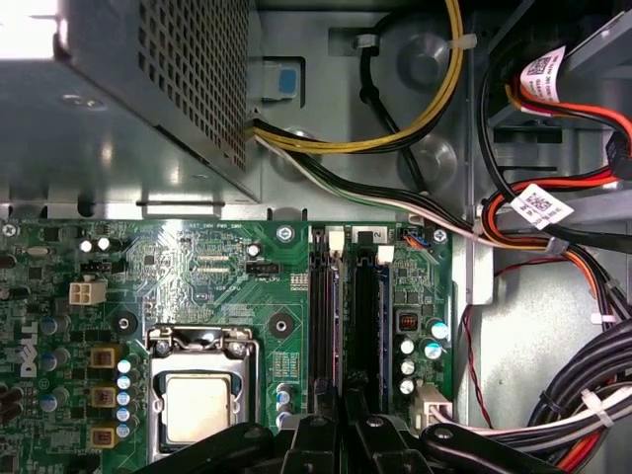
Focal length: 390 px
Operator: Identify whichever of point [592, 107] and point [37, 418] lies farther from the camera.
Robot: Point [37, 418].
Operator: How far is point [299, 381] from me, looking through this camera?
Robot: 7.2 inches.
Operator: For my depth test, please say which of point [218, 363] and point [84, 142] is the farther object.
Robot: Point [218, 363].
